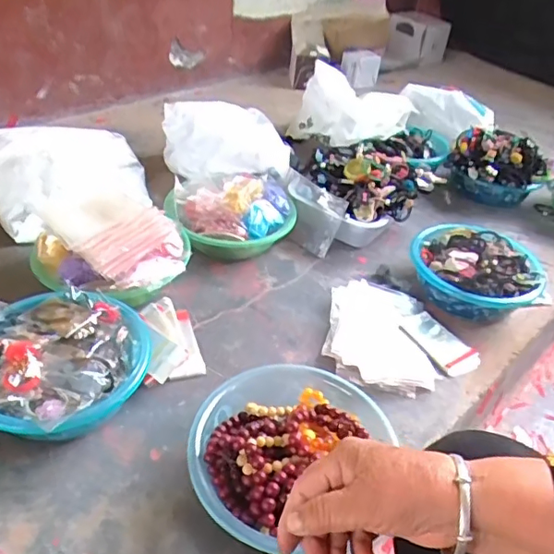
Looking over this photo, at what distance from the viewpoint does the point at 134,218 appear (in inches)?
32.36

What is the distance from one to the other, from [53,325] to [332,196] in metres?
0.541

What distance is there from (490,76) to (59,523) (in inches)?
86.60

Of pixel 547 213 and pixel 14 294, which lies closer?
pixel 14 294

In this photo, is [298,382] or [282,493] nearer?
[282,493]

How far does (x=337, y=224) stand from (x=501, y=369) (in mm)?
384

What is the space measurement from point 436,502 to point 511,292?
2.085 feet

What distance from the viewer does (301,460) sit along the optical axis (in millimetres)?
598

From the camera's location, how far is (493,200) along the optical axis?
4.000ft

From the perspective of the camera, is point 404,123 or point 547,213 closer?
point 547,213

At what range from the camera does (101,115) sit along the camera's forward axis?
1.505 meters

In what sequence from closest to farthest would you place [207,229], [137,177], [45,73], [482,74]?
[207,229], [137,177], [45,73], [482,74]

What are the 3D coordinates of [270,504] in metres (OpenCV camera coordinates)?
(-0.007, 0.238, 0.565)

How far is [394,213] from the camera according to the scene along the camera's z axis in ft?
3.405

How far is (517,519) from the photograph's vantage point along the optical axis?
313 millimetres

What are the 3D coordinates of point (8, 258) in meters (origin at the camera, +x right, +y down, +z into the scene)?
(-0.470, -0.032, 0.947)

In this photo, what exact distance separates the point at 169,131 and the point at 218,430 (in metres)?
0.788

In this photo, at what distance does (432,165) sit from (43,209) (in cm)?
85.4

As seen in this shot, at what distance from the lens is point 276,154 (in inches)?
47.08

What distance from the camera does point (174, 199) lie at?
1026mm

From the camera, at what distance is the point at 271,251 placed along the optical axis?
40.48 inches

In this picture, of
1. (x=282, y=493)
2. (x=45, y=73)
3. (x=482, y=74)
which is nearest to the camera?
(x=282, y=493)

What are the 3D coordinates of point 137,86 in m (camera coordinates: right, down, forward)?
(-0.417, -0.568, 1.611)
